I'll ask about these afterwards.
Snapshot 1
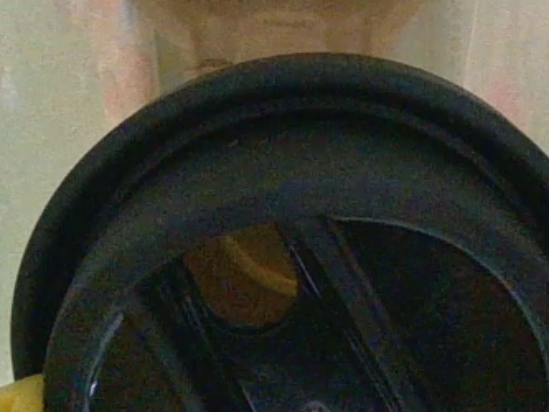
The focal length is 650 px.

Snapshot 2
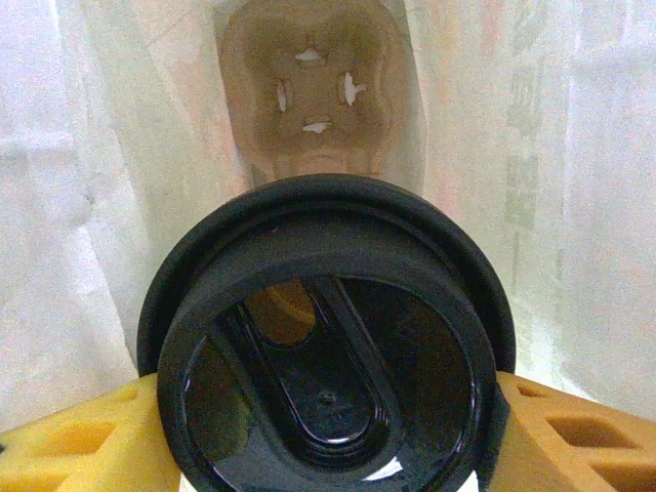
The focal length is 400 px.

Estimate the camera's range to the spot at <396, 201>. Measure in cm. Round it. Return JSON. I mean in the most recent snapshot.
{"result_cm": 9}
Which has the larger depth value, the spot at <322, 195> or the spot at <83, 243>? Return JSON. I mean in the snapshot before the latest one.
{"result": "spot at <83, 243>"}
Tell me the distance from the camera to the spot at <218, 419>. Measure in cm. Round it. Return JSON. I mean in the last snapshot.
{"result_cm": 9}
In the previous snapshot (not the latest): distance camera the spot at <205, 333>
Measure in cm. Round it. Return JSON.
{"result_cm": 9}
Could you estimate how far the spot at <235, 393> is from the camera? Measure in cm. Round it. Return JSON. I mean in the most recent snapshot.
{"result_cm": 9}
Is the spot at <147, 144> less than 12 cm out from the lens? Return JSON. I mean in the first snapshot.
{"result": true}
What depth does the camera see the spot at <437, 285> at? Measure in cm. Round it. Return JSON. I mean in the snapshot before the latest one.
{"result_cm": 8}
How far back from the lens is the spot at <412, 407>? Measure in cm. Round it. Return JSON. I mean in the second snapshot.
{"result_cm": 9}
